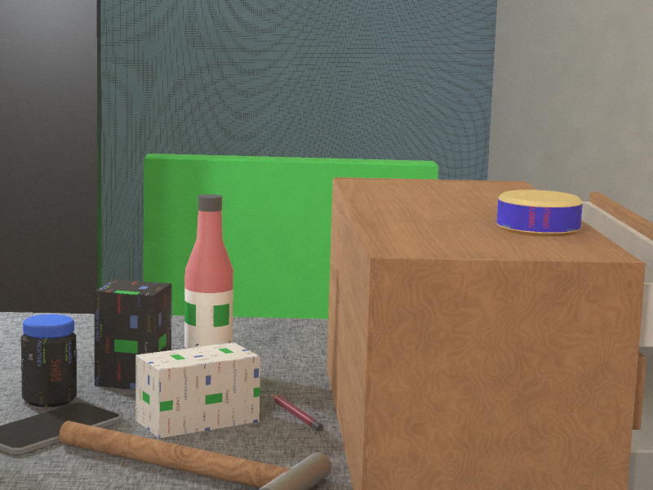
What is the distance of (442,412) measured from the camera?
3.878 ft

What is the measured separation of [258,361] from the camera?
1453 millimetres

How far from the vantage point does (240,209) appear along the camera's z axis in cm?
336.5

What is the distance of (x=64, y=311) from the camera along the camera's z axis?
8.952 ft

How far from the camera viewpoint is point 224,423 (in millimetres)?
1444

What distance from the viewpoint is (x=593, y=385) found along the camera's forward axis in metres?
1.186

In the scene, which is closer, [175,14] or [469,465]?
[469,465]

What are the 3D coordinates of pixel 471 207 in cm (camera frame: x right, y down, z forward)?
(16.3, -4.3, 144.7)

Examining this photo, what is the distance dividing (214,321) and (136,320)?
99 mm

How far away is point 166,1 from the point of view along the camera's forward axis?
4408 mm

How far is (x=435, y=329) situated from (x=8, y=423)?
526 mm

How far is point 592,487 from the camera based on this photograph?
3.956 ft

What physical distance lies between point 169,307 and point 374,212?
13.67 inches

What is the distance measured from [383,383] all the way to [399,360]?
2.6cm

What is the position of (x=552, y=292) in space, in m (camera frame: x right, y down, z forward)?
(0.204, 0.043, 1.166)

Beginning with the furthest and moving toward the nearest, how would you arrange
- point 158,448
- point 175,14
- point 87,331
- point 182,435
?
1. point 175,14
2. point 87,331
3. point 182,435
4. point 158,448

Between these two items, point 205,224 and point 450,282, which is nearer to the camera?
point 450,282
